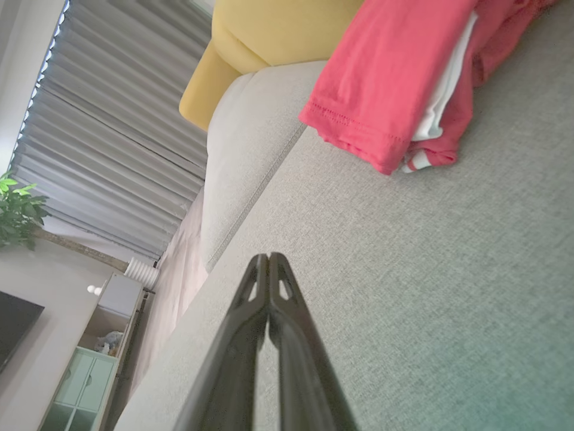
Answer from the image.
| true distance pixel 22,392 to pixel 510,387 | 277.2cm. |
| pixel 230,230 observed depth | 63.1cm. |
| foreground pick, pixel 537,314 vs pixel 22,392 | Pixel 537,314. |
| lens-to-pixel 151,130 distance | 337.5cm. |
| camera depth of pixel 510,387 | 10.7cm. |
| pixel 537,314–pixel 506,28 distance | 14.4cm. |
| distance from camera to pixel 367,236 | 19.4cm. |
